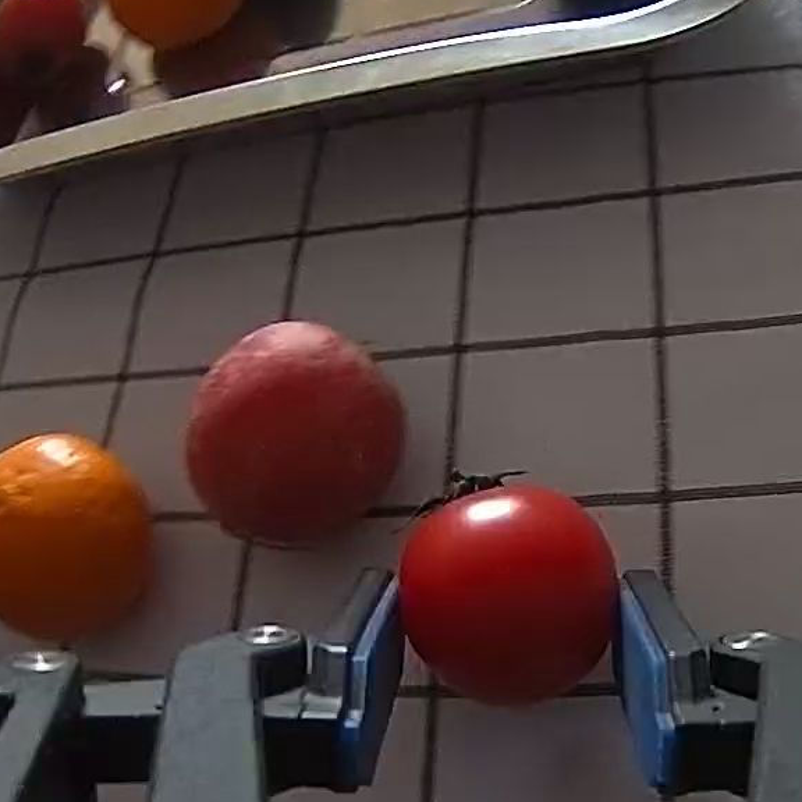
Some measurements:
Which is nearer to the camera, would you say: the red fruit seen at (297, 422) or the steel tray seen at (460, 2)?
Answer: the red fruit
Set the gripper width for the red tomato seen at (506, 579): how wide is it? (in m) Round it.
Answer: 0.03 m
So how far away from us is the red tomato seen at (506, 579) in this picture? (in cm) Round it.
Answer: 12 cm
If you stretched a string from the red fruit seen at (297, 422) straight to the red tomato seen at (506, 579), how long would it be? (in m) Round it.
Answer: 0.06 m
